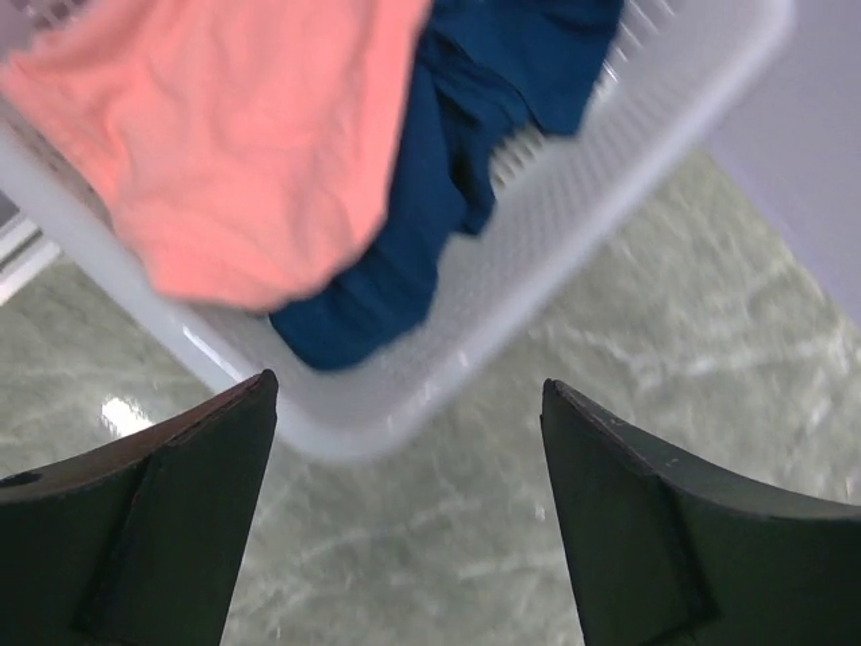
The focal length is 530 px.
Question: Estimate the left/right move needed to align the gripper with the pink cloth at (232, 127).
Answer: left 7.4 centimeters

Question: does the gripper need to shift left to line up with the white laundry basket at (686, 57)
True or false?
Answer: false

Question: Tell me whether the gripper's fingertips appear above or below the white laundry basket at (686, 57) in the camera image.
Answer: below

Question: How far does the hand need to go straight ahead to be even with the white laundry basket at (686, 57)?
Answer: 23.2 centimeters

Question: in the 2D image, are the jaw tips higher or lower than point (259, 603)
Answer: higher

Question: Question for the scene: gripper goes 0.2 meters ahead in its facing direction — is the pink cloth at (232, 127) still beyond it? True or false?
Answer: false

